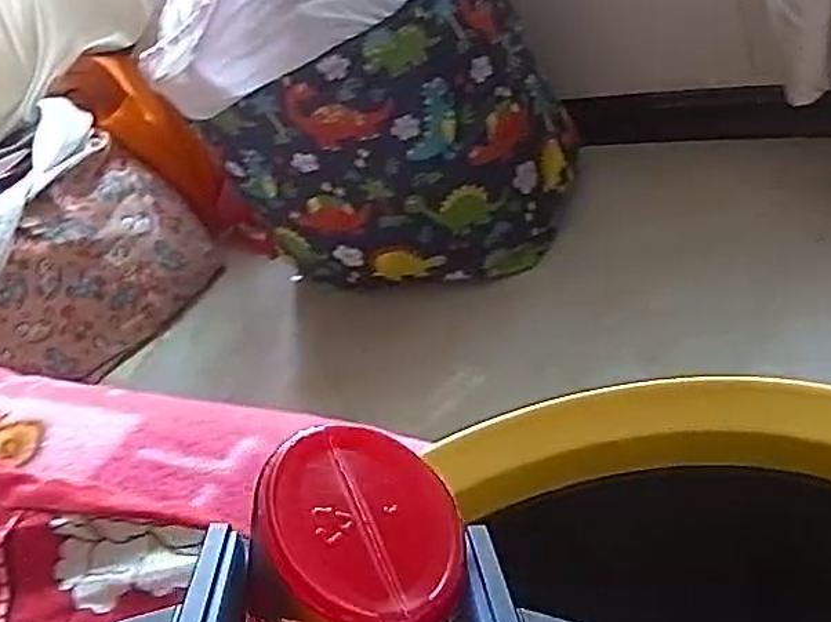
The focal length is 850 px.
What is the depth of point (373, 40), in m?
1.045
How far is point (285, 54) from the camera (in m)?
1.061
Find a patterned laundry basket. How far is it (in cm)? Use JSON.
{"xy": [418, 149], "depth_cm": 113.7}
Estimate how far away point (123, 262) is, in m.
1.483
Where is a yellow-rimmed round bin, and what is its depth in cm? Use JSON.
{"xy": [817, 567], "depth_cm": 23.0}
